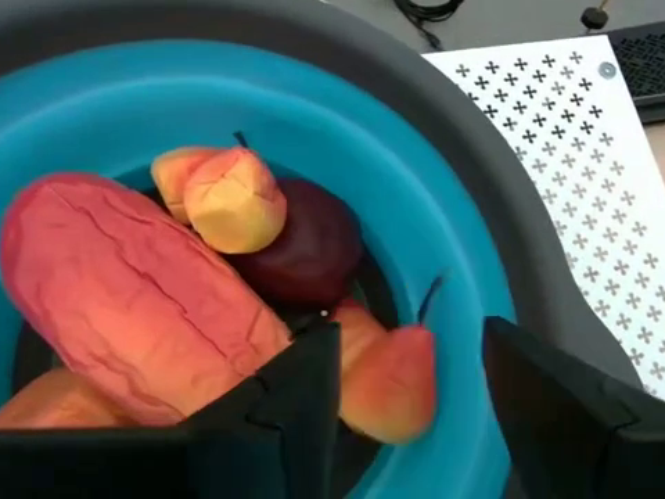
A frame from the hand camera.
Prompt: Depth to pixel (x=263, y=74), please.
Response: The range from the camera to pixel (x=263, y=74) is 5.5 in.

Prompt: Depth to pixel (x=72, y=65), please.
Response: The range from the camera to pixel (x=72, y=65) is 5.4 in.

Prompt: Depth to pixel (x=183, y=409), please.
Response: The range from the camera to pixel (x=183, y=409) is 4.6 in.

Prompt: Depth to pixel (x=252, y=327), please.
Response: The range from the camera to pixel (x=252, y=327) is 5.1 in.

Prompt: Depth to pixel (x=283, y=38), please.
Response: The range from the camera to pixel (x=283, y=38) is 5.2 in.

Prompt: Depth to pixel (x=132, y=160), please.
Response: The range from the camera to pixel (x=132, y=160) is 6.2 in.

